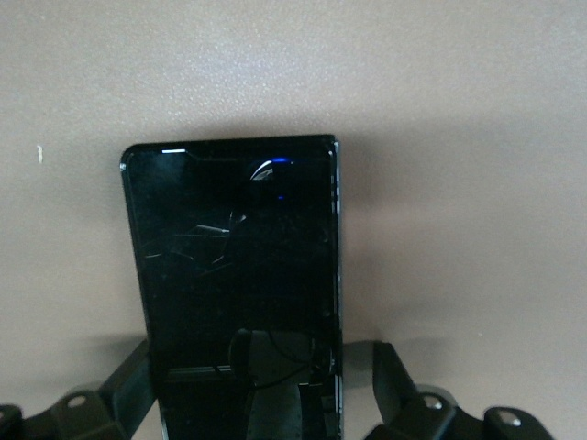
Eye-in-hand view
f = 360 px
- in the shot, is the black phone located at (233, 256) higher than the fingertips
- Yes.
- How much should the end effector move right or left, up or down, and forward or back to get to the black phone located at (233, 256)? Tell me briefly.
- That's 0.4 inches left, 2.0 inches up and 1.3 inches back.
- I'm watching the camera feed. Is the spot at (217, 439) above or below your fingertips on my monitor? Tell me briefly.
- In the image, the spot at (217, 439) is below the fingertips.
